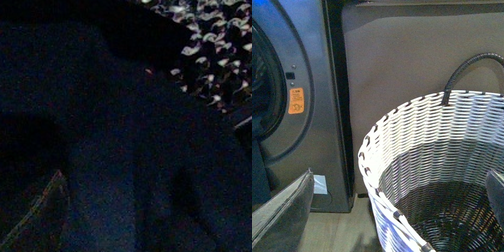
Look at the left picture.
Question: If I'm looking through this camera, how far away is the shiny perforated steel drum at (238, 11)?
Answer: Looks like 0.500 meters.

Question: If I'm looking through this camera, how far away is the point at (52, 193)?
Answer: Looks like 0.097 meters.

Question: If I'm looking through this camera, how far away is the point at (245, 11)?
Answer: Looks like 0.493 meters.

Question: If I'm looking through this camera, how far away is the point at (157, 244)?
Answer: Looks like 0.231 meters.

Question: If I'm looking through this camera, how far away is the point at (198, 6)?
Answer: Looks like 0.537 meters.

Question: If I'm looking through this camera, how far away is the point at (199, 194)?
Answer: Looks like 0.248 meters.

